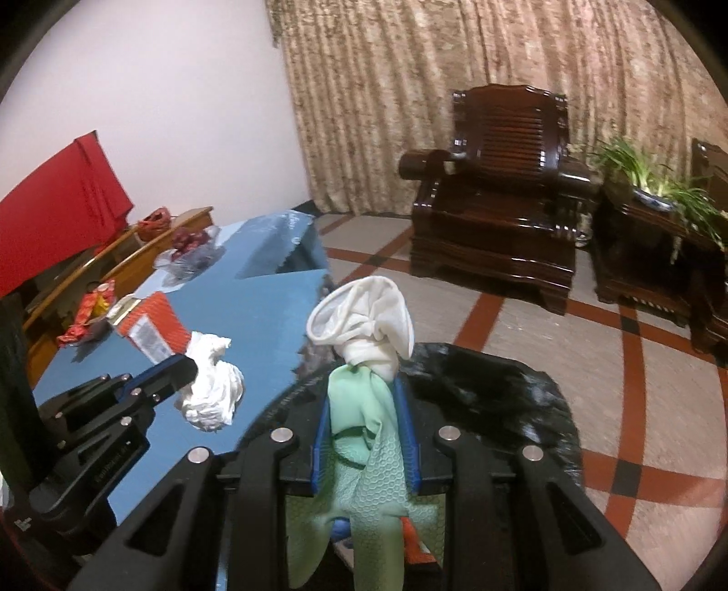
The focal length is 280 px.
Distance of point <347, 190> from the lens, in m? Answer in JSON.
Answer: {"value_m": 2.35}
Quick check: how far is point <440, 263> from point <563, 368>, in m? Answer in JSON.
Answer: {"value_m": 0.74}
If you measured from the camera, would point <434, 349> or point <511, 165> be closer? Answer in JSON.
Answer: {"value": "point <434, 349>"}
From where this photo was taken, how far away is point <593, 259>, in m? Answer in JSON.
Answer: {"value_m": 1.20}
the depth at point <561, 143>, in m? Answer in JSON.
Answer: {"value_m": 1.01}
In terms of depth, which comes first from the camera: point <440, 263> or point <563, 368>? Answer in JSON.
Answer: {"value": "point <563, 368>"}
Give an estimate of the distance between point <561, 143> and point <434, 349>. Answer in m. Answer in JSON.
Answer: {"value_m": 1.51}
